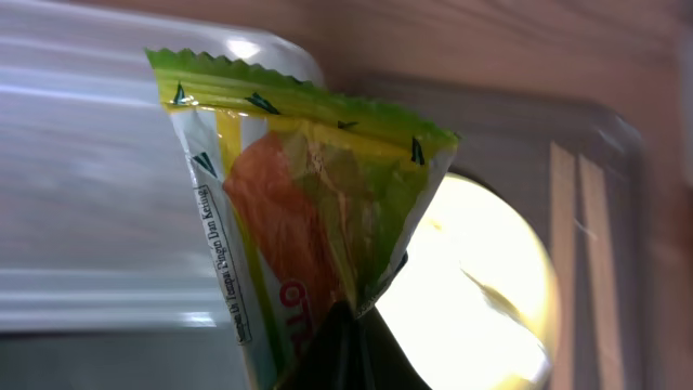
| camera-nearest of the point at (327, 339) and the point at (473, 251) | the point at (327, 339) |
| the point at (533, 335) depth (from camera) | 26.9 centimetres |
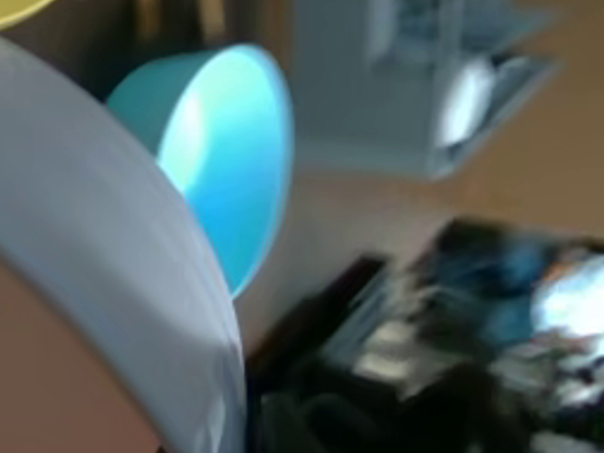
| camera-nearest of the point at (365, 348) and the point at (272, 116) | the point at (272, 116) |
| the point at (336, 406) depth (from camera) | 52.9 centimetres |
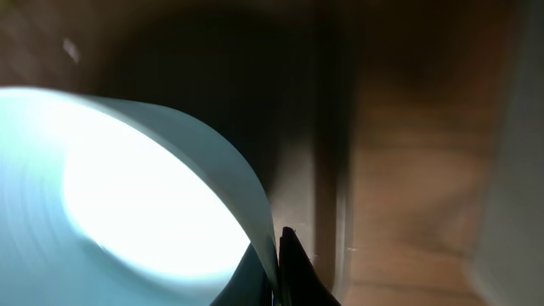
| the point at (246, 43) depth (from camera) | 12.4 centimetres |
